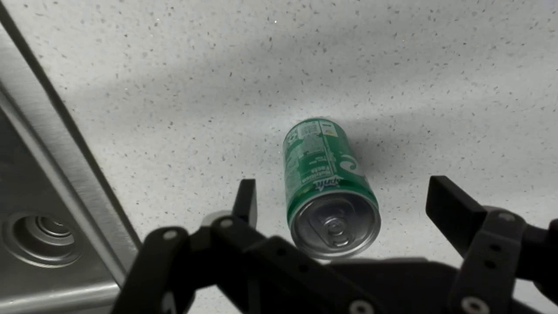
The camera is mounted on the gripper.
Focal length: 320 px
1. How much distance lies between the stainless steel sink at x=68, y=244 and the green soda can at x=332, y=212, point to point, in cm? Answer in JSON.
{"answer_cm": 51.7}
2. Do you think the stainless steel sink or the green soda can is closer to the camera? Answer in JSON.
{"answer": "green soda can"}
